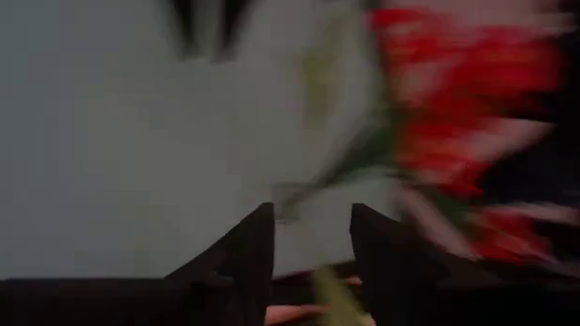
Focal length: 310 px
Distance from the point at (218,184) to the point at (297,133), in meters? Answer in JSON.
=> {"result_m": 0.133}
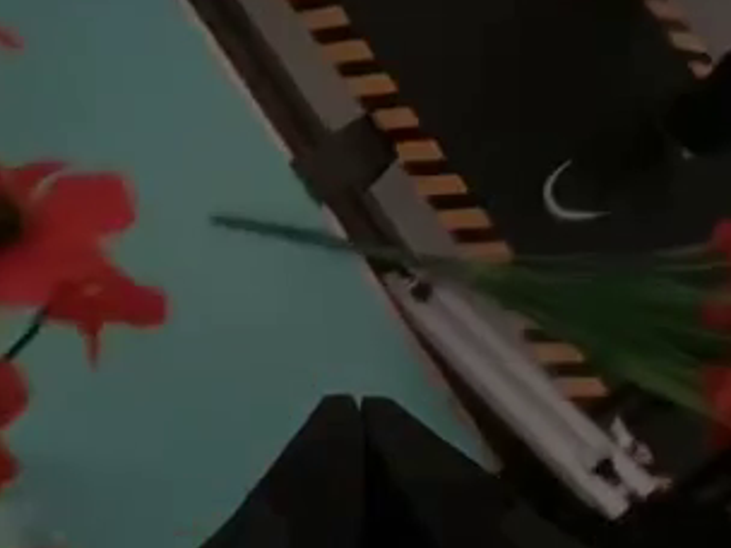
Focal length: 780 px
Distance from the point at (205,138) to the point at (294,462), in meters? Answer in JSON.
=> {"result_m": 0.308}
